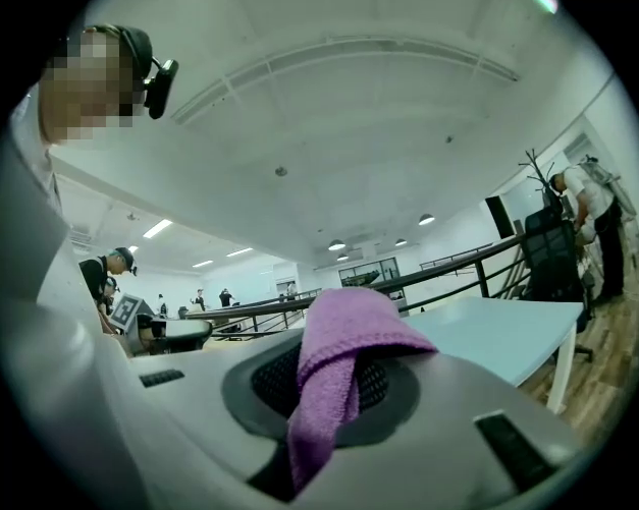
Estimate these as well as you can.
<question>How far off is the spot at pixel 300,111 from whoever took this picture? Use feet. Digits only.</question>
<answer>6.1</answer>
<question>The spot at pixel 442,319 is how far from the spot at pixel 203,327? Use feet. Digits only.</question>
<answer>3.4</answer>
<question>Distance of the spot at pixel 401,147 from the lens? Use feet. Digits only.</question>
<answer>8.4</answer>
<question>How far is the spot at pixel 309,138 located from the spot at pixel 314,113? Use feet. Digits only.</question>
<answer>1.5</answer>
<question>Does the spot at pixel 442,319 fall at a range of less than 3.9 feet from the camera?</question>
<answer>Yes</answer>
<question>how far is the spot at pixel 401,147 from the spot at pixel 300,111 in real life
Use feet. Digits only.</question>
<answer>6.9</answer>
